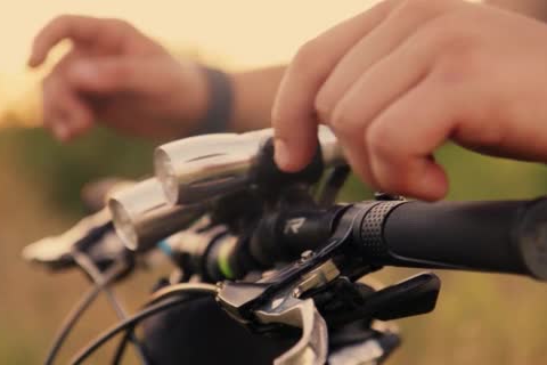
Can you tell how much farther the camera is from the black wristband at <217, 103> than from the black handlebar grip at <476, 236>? 51.2 cm
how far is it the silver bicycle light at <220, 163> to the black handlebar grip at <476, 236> 21.6 cm
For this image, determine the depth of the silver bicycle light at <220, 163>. 89.2 cm
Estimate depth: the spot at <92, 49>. 114.7 cm
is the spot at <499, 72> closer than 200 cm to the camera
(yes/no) Yes
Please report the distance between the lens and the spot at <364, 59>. 73.6 cm
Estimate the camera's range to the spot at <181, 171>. 87.7 cm
